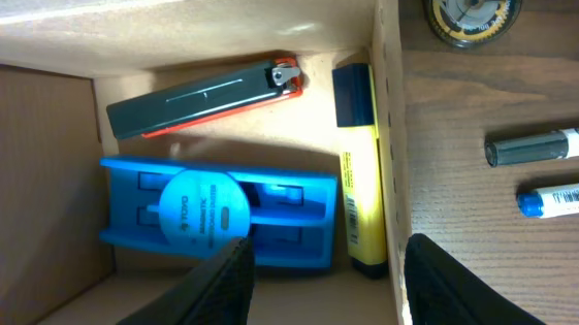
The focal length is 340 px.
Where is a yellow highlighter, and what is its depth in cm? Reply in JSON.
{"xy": [352, 76], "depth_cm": 18.0}
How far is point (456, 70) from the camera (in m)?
0.19
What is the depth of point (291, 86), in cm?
18.3
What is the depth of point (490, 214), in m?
0.20
